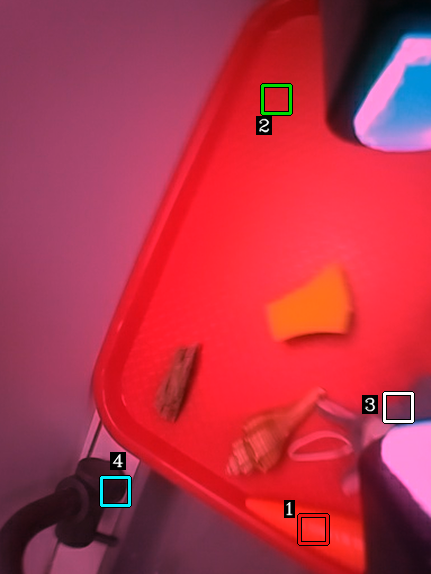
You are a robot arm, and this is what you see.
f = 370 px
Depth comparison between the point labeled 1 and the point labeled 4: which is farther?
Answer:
The point labeled 4.
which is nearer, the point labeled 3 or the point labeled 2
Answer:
The point labeled 3.
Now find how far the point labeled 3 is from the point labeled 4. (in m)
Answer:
0.22 metres.
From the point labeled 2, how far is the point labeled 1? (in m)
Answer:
0.32 metres.
